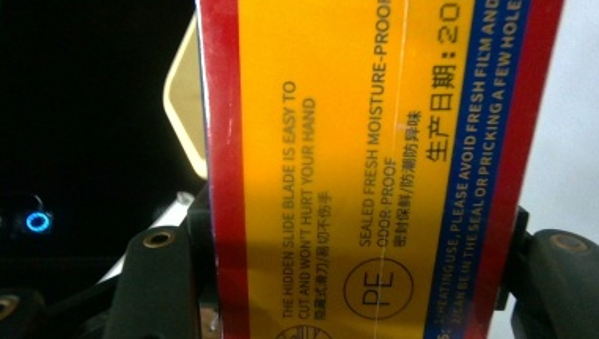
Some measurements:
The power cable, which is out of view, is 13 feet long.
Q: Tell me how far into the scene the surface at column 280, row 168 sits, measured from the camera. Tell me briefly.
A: Maybe 6.5 cm.
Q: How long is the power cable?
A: The power cable is 13 feet long.
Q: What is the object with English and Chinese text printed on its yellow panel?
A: A box of cling film
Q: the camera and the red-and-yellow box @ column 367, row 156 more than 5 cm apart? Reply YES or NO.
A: YES
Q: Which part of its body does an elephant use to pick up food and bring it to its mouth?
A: An elephant uses its trunk to pick up food and bring it to its mouth.
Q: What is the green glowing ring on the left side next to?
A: The glowing ring is blue, not green; it's in a dark area.
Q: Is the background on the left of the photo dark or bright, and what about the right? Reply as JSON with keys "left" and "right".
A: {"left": "dark", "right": "bright"}
